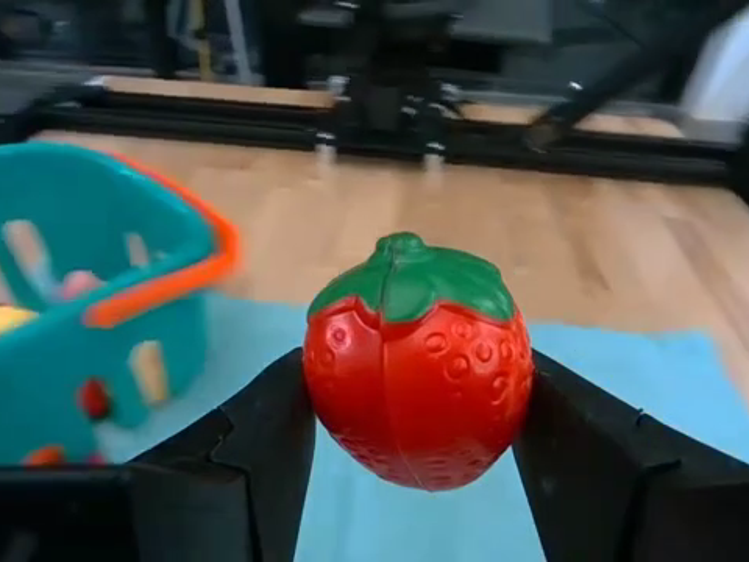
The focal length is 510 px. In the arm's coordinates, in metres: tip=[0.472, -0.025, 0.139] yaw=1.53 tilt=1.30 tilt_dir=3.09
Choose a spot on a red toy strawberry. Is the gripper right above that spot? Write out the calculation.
Red toy strawberry: at (414, 372)
Going straight down, the gripper lands at: (414, 375)
Offset right in the picture ≈ -0.004 m
Offset up in the picture ≈ -0.022 m
Picture right, in the arm's axes = (cos(yaw), sin(yaw)) = (cos(1.53), sin(1.53)) = (0.041, 0.999)
Picture up, in the arm's axes = (-sin(yaw), cos(yaw)) = (-0.999, 0.041)
Move = offset right × picture right + offset up × picture up = -0.004 × (0.041, 0.999) + (-0.022) × (-0.999, 0.041) = (0.022, -0.005) m
New position = tip + move = (0.472, -0.025) + (0.022, -0.005) = (0.494, -0.030) m
Length of the move = √(0.022² + (-0.005)²) = 0.023 m
Lined up (within 0.02 m)? 0.023 ≥ 0.02, so no
